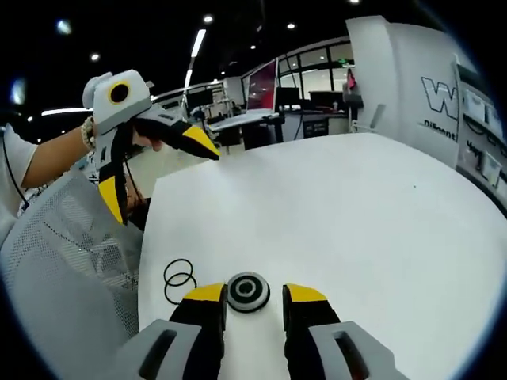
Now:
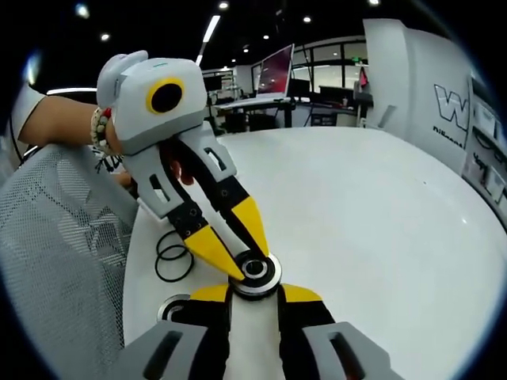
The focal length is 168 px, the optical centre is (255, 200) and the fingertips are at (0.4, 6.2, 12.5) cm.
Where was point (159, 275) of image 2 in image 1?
[168, 299]
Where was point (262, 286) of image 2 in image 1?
[252, 302]
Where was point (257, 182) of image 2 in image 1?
[252, 199]
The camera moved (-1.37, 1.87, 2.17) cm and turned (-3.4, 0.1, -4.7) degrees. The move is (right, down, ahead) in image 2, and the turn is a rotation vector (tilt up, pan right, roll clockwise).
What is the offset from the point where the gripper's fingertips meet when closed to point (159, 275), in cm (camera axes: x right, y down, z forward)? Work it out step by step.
In image 1: (168, 299)
Lens distortion: too large to triangulate
Depth by eye: about 13.3 cm
Right of the camera: about -9.4 cm
Down from the camera: about 7.3 cm
From the fingertips = (right, down, depth) - fingertips = (-9.4, 7.3, 13.3) - (0.4, 6.2, 12.5) = (-9.8, 1.1, 0.8) cm
Would the fingertips close on that exact spot? no
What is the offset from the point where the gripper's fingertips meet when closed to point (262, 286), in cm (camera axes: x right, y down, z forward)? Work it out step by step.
In image 1: (252, 302)
Lens distortion: too large to triangulate
Depth by eye: about 11.2 cm
Right of the camera: about 0.5 cm
Down from the camera: about 6.3 cm
From the fingertips = (right, down, depth) - fingertips = (0.5, 6.3, 11.2) - (0.4, 6.2, 12.5) = (0.1, 0.1, -1.3) cm
Would the fingertips close on that exact spot? yes
